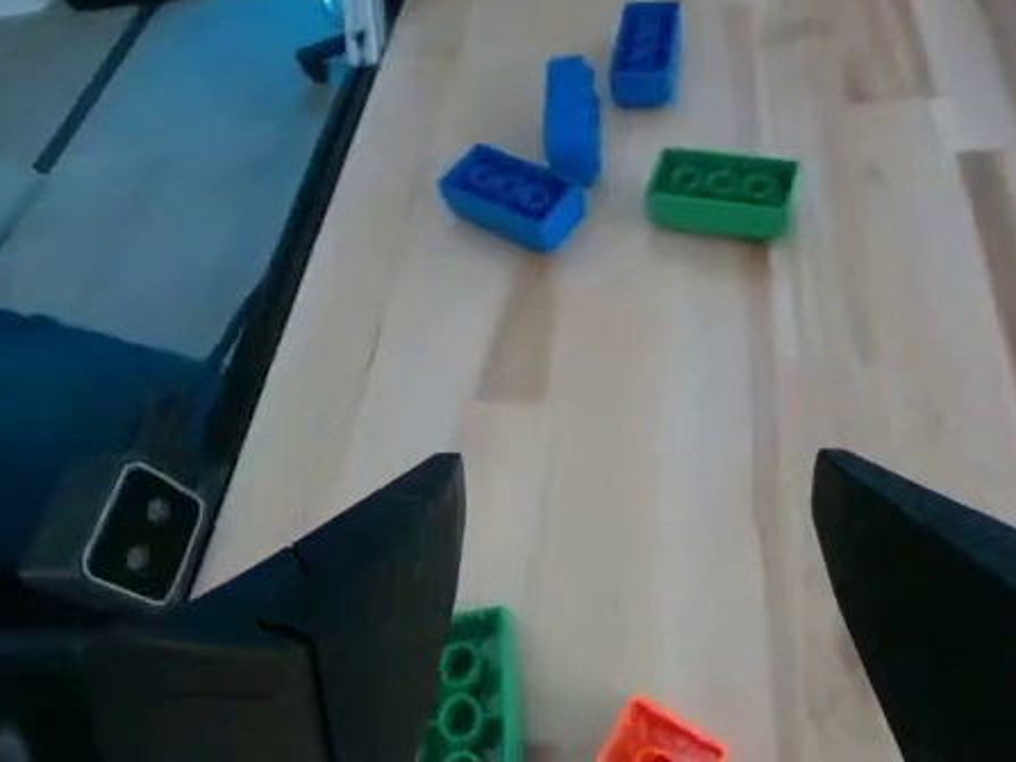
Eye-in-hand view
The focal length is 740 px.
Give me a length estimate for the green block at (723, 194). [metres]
0.07 metres
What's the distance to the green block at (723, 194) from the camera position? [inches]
13 inches
